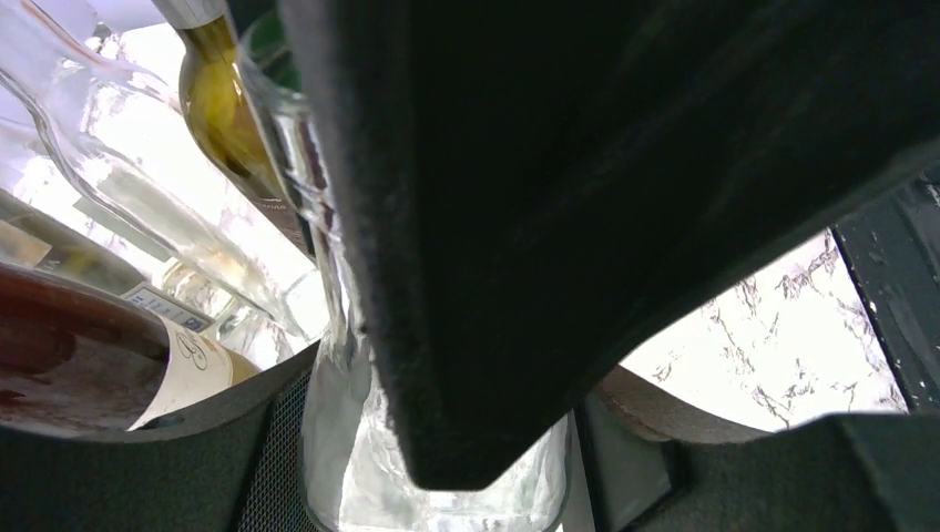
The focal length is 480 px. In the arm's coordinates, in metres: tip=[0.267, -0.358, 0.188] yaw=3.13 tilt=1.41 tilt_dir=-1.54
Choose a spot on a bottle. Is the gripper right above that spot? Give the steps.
Bottle: at (105, 366)
Where the gripper would land: (522, 440)
Offset right in the picture ≈ -0.166 m
Offset up in the picture ≈ 0.012 m
Picture right, in the arm's axes = (cos(yaw), sin(yaw)) = (cos(3.13), sin(3.13)) = (-1.000, 0.012)
Picture up, in the arm's axes = (-sin(yaw), cos(yaw)) = (-0.012, -1.000)
Move = offset right × picture right + offset up × picture up = -0.166 × (-1.000, 0.012) + 0.012 × (-0.012, -1.000) = (0.166, -0.014) m
New position = tip + move = (0.267, -0.358) + (0.166, -0.014) = (0.433, -0.372) m
Length of the move = √(0.166² + (-0.014)²) = 0.167 m
Lined up (within 0.02 m)? 0.167 ≥ 0.02, so no
